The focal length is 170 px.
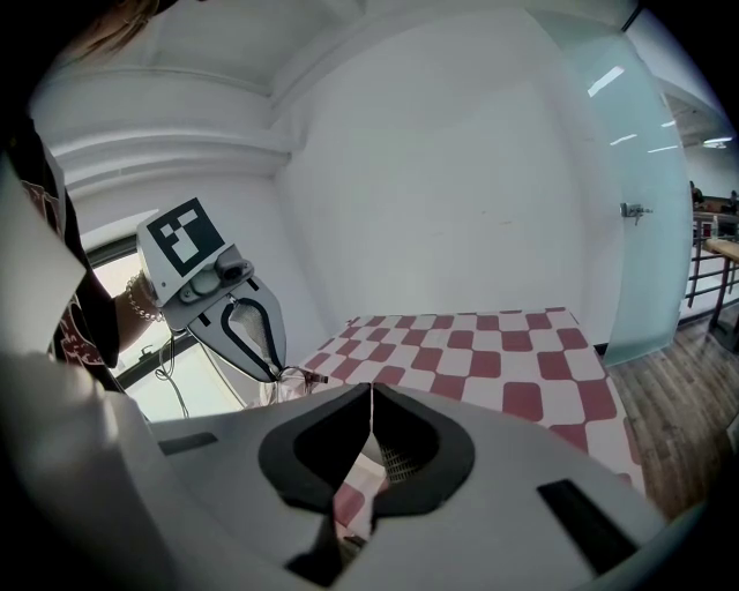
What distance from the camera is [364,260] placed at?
1298 millimetres

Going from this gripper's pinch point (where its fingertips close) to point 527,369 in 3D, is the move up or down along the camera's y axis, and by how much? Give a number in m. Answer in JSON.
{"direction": "down", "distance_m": 0.097}

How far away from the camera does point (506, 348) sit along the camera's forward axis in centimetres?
34.4

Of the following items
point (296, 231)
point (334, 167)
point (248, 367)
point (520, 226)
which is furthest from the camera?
point (296, 231)

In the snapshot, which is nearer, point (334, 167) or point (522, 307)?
point (522, 307)

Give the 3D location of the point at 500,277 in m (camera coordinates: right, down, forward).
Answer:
(0.769, -0.107, 0.910)

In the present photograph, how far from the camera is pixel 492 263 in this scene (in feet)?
2.97

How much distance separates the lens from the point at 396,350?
0.49m

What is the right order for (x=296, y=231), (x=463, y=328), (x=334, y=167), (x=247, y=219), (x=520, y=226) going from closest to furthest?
(x=463, y=328) < (x=520, y=226) < (x=334, y=167) < (x=247, y=219) < (x=296, y=231)

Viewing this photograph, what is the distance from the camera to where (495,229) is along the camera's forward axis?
2.718ft

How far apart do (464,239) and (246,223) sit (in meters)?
1.64

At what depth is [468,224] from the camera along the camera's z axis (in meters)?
0.89

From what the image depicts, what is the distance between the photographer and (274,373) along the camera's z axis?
0.16 m

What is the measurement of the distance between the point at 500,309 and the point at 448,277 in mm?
404

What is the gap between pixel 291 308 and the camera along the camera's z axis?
60.40 inches

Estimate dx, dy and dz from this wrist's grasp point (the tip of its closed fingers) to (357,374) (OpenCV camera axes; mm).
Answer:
(-33, 156, 329)

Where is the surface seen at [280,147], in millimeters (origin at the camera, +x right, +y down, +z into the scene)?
(-758, -1216, 1072)

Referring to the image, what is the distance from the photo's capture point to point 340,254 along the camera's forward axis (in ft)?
4.51

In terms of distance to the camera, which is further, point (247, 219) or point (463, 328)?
point (247, 219)

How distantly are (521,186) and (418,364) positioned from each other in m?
1.05

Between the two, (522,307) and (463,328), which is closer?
(463,328)

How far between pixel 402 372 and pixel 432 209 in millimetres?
933

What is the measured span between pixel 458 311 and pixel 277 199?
73.81 inches

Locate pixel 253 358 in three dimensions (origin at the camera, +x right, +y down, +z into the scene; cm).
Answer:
(-12.1, 6.4, 15.1)

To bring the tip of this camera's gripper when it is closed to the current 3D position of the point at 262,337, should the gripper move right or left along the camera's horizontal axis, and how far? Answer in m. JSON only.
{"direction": "left", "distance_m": 0.119}

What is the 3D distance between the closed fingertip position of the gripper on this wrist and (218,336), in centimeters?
14.4

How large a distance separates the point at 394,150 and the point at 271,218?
3.949 ft
